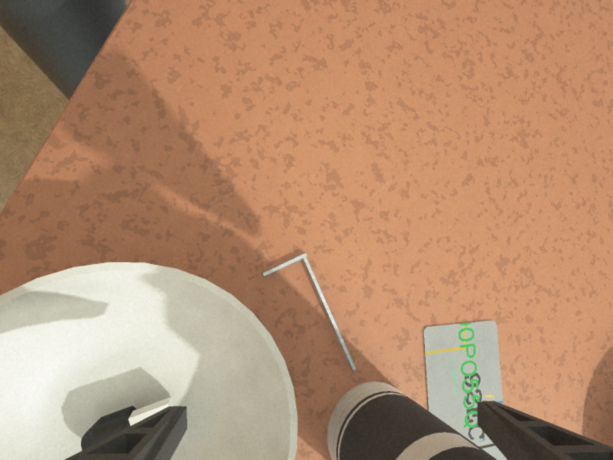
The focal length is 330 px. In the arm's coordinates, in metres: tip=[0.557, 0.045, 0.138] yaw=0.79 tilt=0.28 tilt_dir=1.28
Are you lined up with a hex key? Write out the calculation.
Hex key: pixel (321, 297)
Going straight down, the gripper lands at: (292, 361)
Offset right in the picture ≈ 0.016 m
Offset up in the picture ≈ 0.034 m
Picture right, in the arm's axes = (cos(yaw), sin(yaw)) = (cos(0.79), sin(0.79)) = (0.704, 0.710)
Picture up, in the arm's axes = (-sin(yaw), cos(yaw)) = (-0.710, 0.704)
Move = offset right * picture right + offset up * picture up = 0.016 * (0.704, 0.710) + 0.034 * (-0.710, 0.704) = (-0.013, 0.035) m
New position = tip + move = (0.557, 0.045) + (-0.013, 0.035) = (0.544, 0.080) m
Length of the move = sqrt((-0.013)^2 + 0.035^2) = 0.037 m
Lined up (within 0.02 m)? 0.037 >= 0.02, so no
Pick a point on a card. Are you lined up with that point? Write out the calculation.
Card: pixel (463, 376)
Going straight down, the gripper lands at: (292, 361)
Offset right in the picture ≈ 0.108 m
Offset up in the picture ≈ -0.018 m
Picture right, in the arm's axes = (cos(yaw), sin(yaw)) = (cos(0.79), sin(0.79)) = (0.704, 0.710)
Picture up, in the arm's axes = (-sin(yaw), cos(yaw)) = (-0.710, 0.704)
Move = offset right * picture right + offset up * picture up = 0.108 * (0.704, 0.710) + (-0.018) * (-0.710, 0.704) = (0.089, 0.064) m
New position = tip + move = (0.557, 0.045) + (0.089, 0.064) = (0.646, 0.109) m
Length of the move = sqrt(0.089^2 + 0.064^2) = 0.110 m
Lined up (within 0.02 m)? 0.110 >= 0.02, so no
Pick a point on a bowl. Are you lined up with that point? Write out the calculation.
Bowl: pixel (140, 360)
Going straight down, the gripper lands at: (292, 361)
Offset right in the picture ≈ -0.076 m
Offset up in the picture ≈ 0.007 m
Picture right, in the arm's axes = (cos(yaw), sin(yaw)) = (cos(0.79), sin(0.79)) = (0.704, 0.710)
Picture up, in the arm's axes = (-sin(yaw), cos(yaw)) = (-0.710, 0.704)
Move = offset right * picture right + offset up * picture up = -0.076 * (0.704, 0.710) + 0.007 * (-0.710, 0.704) = (-0.058, -0.049) m
New position = tip + move = (0.557, 0.045) + (-0.058, -0.049) = (0.499, -0.004) m
Length of the move = sqrt((-0.058)^2 + (-0.049)^2) = 0.076 m
Lined up (within 0.02 m)? 0.076 >= 0.02, so no
